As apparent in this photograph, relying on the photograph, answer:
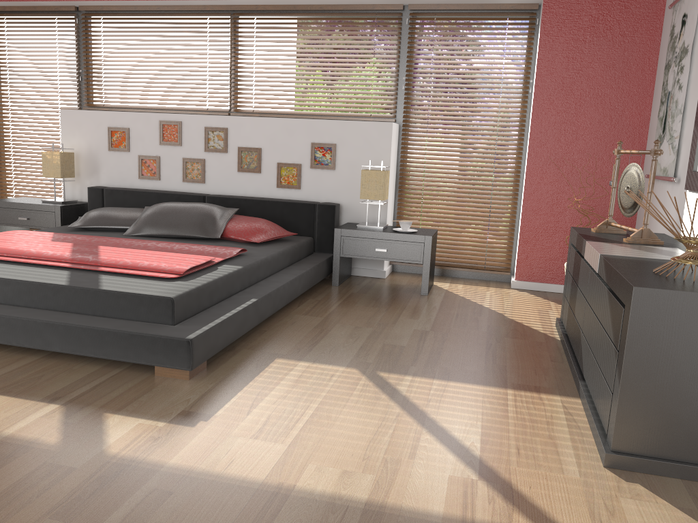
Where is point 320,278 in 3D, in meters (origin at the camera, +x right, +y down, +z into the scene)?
(-0.21, 0.12, 4.28)

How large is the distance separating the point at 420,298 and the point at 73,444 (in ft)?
8.58

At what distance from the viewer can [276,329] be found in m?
3.28

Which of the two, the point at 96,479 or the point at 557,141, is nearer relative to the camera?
the point at 96,479

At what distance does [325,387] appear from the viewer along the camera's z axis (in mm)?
2522

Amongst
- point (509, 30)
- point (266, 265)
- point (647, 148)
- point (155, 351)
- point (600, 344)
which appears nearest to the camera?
point (600, 344)

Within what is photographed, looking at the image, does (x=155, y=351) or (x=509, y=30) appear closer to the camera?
(x=155, y=351)

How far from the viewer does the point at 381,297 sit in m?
4.12

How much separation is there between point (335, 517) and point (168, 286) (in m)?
1.55

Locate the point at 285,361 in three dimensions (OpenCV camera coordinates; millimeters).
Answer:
(-292, 466, 2802)

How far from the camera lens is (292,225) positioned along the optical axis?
467 centimetres

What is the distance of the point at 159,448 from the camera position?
196 centimetres

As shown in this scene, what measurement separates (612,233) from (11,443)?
9.67 feet

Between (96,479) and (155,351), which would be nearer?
(96,479)

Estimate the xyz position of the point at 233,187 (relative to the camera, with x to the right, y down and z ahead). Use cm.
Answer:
(-94, -60, 494)

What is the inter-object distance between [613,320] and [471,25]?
3207mm

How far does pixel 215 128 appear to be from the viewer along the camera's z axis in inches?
192

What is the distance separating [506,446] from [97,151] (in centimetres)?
440

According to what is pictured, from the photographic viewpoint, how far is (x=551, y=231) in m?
4.51

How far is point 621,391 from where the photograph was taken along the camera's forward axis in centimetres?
195

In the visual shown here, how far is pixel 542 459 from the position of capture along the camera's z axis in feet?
6.61

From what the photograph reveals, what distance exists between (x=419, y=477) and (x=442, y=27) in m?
3.73

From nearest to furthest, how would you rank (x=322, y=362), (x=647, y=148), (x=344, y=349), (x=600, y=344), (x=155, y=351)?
(x=600, y=344) → (x=155, y=351) → (x=322, y=362) → (x=344, y=349) → (x=647, y=148)
